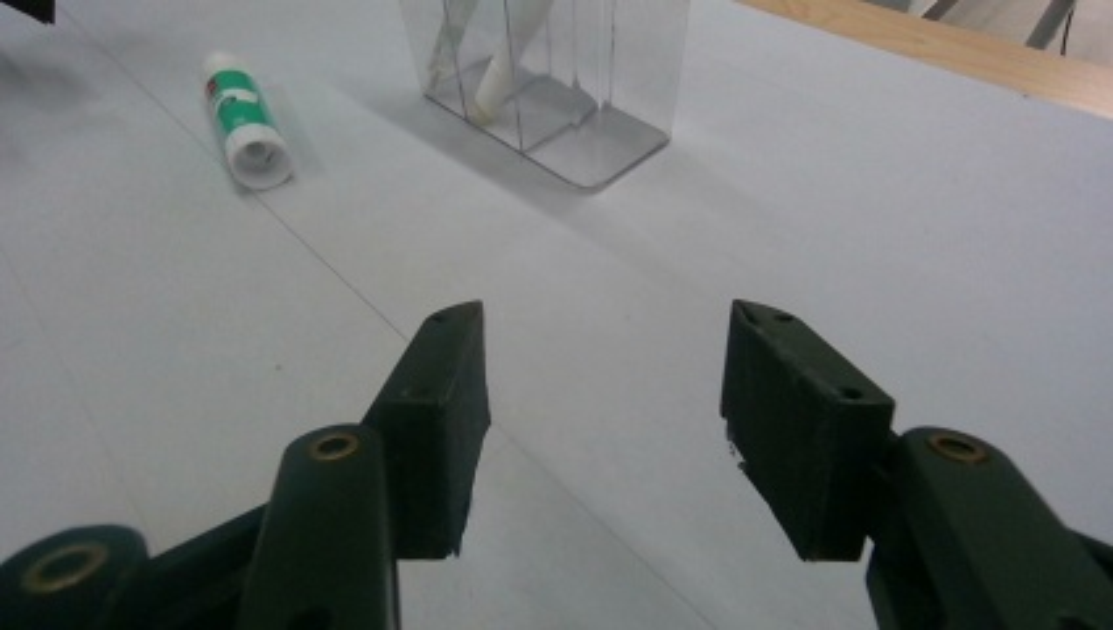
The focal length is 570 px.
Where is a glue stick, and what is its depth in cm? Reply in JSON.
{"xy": [242, 119], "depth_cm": 25.2}
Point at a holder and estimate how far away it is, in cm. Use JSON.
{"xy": [578, 90], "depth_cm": 20.9}
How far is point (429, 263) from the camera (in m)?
0.224
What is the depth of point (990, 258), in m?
0.213
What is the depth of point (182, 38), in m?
0.362
